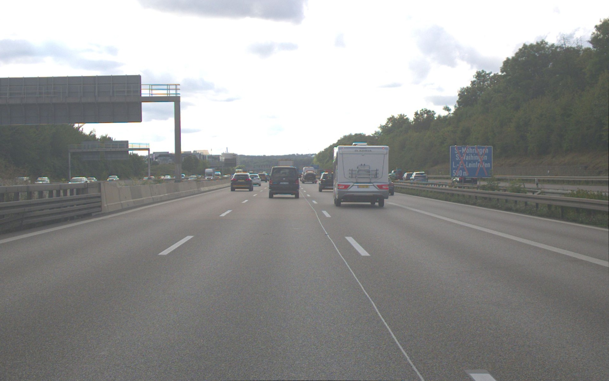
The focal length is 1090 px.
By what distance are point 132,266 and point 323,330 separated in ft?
24.2

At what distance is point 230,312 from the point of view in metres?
11.8

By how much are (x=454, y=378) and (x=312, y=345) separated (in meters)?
1.89

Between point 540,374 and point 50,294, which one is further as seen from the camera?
point 50,294

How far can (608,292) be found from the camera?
13.9 meters

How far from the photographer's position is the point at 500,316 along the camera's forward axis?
1171 cm

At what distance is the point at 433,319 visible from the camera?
11218 millimetres

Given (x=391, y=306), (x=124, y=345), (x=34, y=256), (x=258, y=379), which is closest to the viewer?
(x=258, y=379)

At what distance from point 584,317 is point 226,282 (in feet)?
17.3

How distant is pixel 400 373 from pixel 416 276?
7.93 metres

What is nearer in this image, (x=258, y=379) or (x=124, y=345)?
(x=258, y=379)

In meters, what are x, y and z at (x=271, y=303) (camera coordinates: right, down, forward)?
(-0.36, 1.35, 12.67)

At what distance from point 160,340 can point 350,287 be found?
5.00 m

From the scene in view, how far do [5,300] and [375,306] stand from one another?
437 centimetres

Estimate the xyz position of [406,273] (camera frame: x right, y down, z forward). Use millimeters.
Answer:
(1589, 1315, 16598)

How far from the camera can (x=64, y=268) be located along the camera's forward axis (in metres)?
17.1

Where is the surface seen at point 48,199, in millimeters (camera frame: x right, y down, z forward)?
(-7158, 373, 30646)

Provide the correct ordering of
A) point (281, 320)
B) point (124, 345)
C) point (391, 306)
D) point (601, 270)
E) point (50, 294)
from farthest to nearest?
1. point (601, 270)
2. point (50, 294)
3. point (391, 306)
4. point (281, 320)
5. point (124, 345)

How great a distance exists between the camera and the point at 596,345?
9731mm

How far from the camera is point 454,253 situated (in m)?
20.6

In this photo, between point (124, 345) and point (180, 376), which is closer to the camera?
point (180, 376)

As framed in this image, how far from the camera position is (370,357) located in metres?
9.04

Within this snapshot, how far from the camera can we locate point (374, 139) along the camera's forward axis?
48651 millimetres
